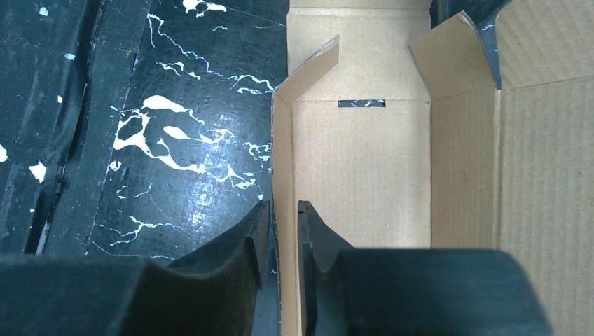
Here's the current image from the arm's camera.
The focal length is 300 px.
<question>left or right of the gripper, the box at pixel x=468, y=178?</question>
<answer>The answer is right.</answer>
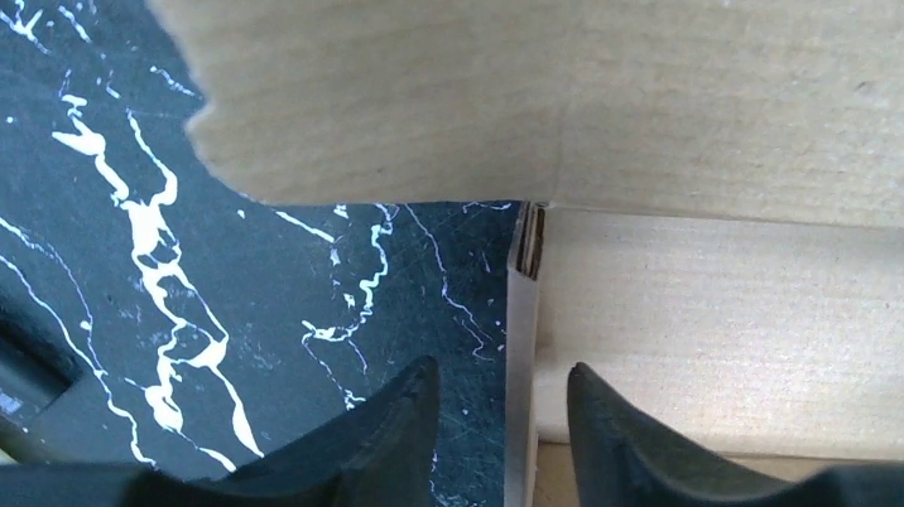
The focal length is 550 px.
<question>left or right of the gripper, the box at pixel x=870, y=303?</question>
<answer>The answer is right.</answer>
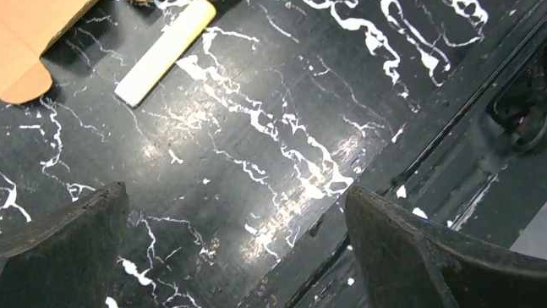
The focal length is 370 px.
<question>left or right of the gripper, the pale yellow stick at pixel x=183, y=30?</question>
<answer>The answer is left.</answer>
